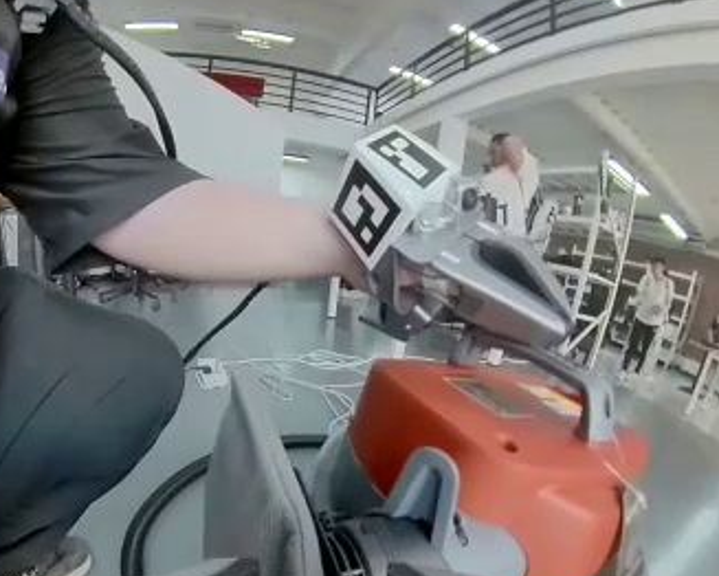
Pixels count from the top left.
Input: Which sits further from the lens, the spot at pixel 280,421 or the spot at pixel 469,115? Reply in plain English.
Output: the spot at pixel 469,115
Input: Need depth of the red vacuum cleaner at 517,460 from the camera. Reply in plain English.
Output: 0.125 metres.
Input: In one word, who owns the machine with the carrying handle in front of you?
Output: Unknown
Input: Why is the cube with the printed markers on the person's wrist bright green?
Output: The cube isn't green; it's white with black markers.
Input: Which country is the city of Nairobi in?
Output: Nairobi is in Kenya.
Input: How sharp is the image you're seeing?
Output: Rather soft and slightly blurry
